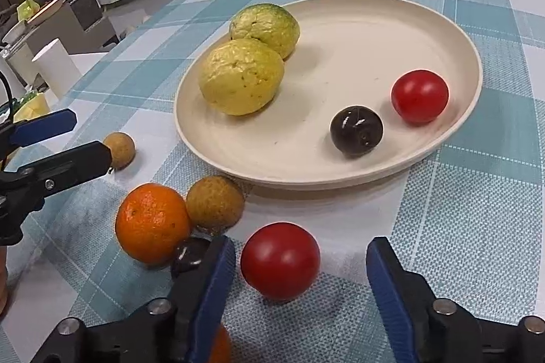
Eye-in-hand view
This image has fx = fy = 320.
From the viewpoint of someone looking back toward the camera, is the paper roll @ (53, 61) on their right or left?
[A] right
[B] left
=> [A]
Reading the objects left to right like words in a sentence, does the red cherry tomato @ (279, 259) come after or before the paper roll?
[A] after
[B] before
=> [A]
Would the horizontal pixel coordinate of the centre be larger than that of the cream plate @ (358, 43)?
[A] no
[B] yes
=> [A]
